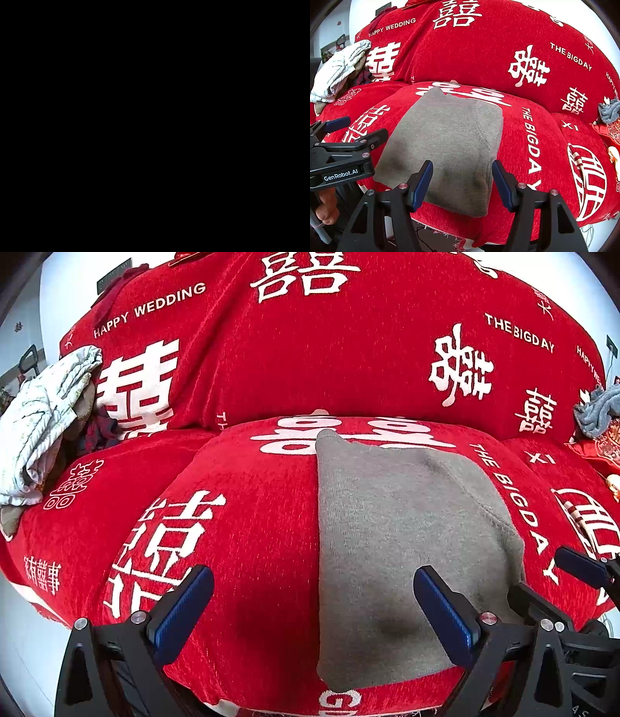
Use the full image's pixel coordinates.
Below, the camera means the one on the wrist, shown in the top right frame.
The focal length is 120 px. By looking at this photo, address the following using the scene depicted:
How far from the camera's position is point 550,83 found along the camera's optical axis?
406 mm

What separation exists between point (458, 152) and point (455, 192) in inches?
2.43

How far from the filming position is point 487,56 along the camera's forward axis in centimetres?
42.6

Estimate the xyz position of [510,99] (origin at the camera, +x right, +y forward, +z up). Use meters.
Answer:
(0.201, 0.454, 0.135)

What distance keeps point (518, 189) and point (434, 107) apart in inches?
9.23

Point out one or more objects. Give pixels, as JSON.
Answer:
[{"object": "grey cloth", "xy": [609, 112]}]

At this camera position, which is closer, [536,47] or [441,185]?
[441,185]

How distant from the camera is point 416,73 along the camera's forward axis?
56.6 cm

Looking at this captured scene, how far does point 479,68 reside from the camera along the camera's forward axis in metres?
0.461

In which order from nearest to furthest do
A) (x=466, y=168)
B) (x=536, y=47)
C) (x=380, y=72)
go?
(x=466, y=168) < (x=536, y=47) < (x=380, y=72)

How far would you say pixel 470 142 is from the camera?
0.633ft

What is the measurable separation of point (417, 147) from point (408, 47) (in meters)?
0.618

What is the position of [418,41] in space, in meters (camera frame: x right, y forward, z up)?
(-0.238, 0.478, 0.496)

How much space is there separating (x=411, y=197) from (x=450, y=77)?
1.834ft

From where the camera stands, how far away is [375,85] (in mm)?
522

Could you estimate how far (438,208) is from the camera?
0.179 m

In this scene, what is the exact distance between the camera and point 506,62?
1.366ft
